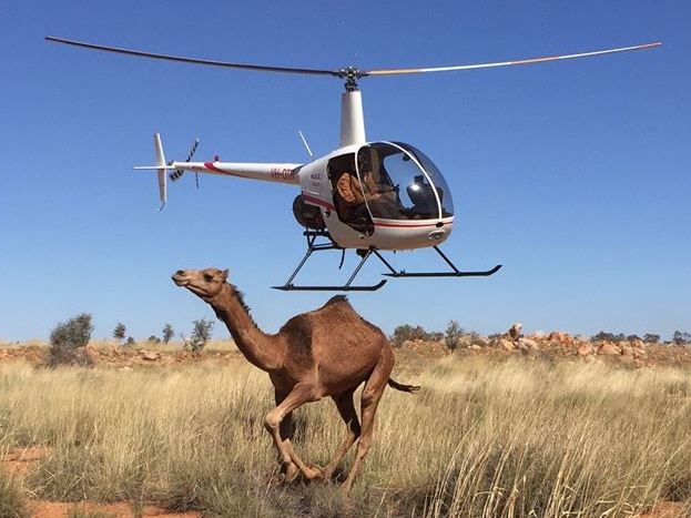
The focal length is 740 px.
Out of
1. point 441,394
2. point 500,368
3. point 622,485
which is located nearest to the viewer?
point 622,485

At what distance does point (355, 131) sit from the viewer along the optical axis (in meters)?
10.8

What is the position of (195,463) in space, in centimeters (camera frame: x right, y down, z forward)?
(-167, 227, 820)

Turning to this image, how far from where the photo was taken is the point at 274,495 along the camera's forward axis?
290 inches

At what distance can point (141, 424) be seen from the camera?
10.2 metres

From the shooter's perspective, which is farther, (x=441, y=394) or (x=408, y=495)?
(x=441, y=394)

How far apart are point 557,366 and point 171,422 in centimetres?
1552

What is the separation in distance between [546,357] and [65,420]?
759 inches

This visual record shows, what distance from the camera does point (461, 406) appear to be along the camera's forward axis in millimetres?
13640

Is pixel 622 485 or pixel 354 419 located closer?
pixel 622 485

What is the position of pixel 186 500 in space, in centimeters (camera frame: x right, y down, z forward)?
(-161, 245, 747)

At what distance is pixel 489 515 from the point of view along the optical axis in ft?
18.6

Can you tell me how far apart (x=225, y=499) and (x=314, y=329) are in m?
1.94

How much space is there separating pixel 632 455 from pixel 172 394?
8.77 m

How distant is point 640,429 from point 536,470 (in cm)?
462

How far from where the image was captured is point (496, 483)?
591 cm

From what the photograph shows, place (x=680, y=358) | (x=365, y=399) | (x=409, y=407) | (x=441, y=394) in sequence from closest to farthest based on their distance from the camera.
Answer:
1. (x=365, y=399)
2. (x=409, y=407)
3. (x=441, y=394)
4. (x=680, y=358)

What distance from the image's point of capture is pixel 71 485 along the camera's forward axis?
25.6 feet

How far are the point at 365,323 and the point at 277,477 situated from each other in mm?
1970

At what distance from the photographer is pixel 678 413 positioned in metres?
12.0

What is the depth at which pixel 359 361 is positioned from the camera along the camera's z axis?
26.1 ft

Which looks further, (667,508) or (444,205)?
(444,205)

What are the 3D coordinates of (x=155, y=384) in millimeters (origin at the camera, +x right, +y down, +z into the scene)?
(-4120, 2722, 15988)
